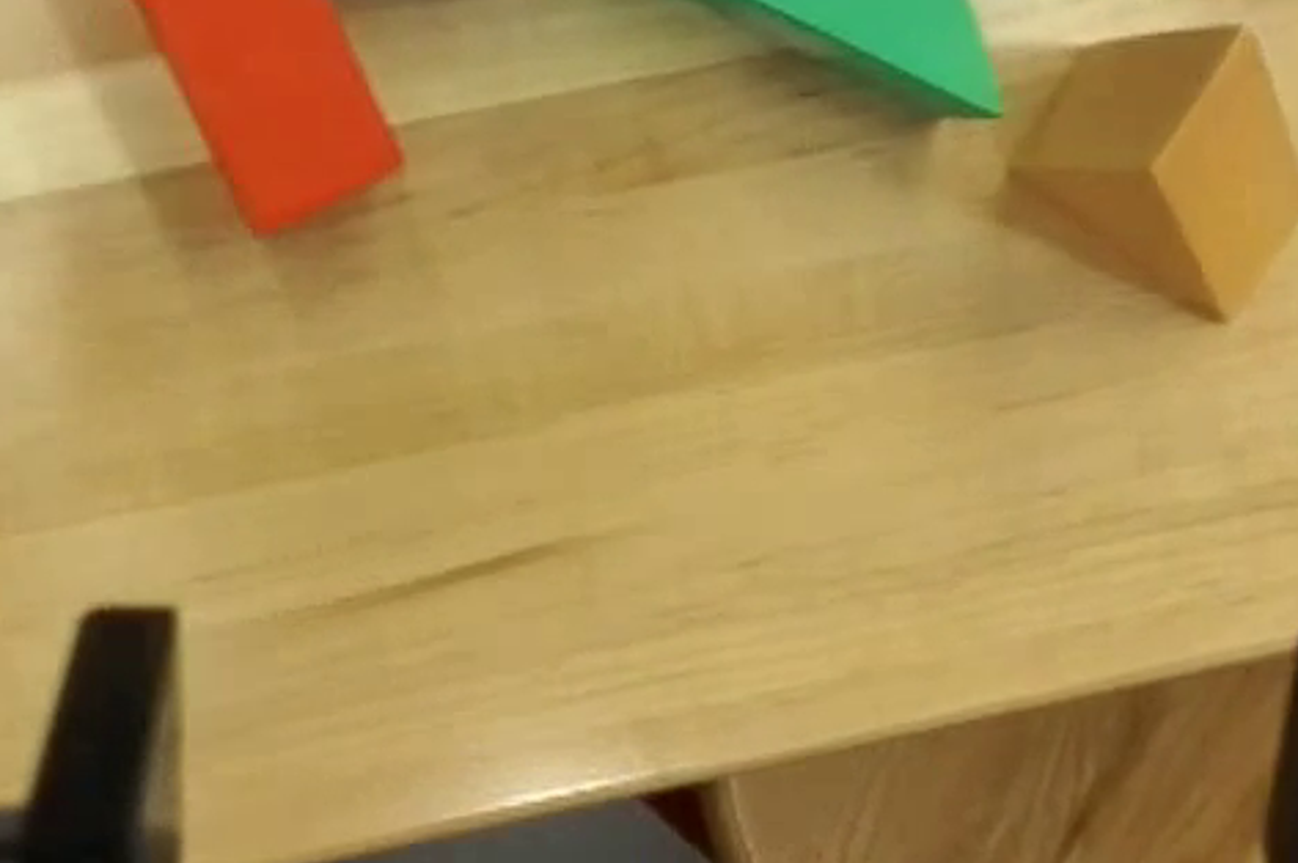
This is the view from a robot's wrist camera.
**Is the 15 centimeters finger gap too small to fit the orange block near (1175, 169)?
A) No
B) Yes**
A)

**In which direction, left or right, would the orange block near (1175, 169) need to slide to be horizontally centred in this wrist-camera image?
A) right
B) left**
B)

